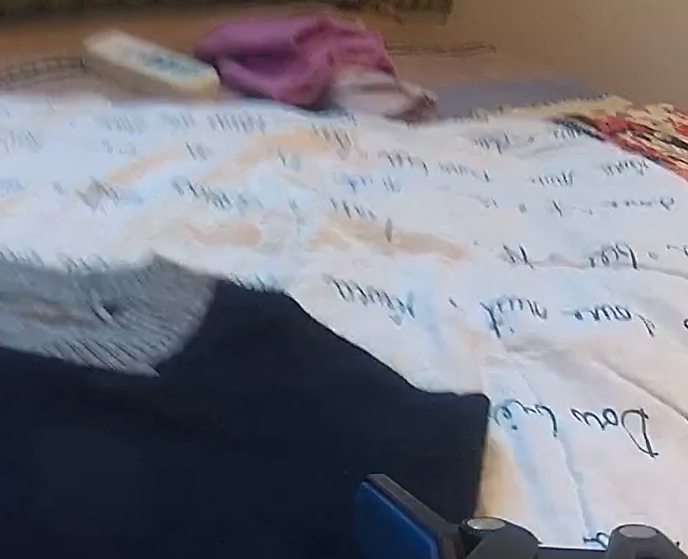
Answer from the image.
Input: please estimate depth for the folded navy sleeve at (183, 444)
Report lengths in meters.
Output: About 0.189 m.
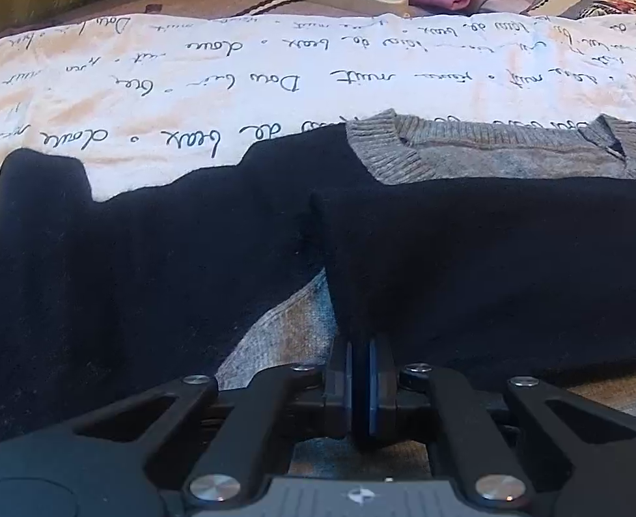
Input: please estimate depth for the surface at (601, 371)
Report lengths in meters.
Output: About 0.143 m.
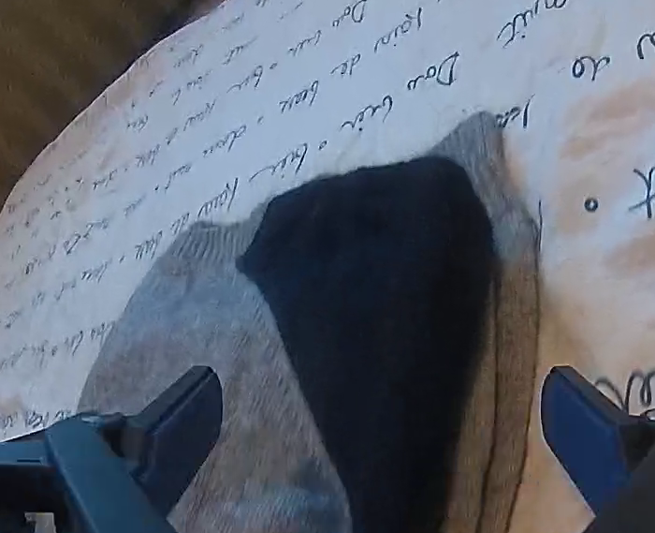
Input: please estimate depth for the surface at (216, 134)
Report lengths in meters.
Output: About 0.514 m.
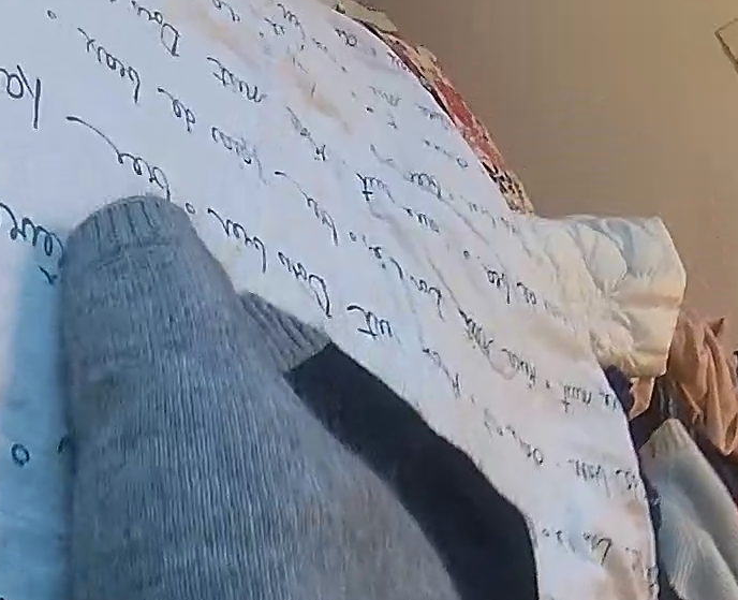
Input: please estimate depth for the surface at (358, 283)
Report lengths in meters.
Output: About 0.416 m.
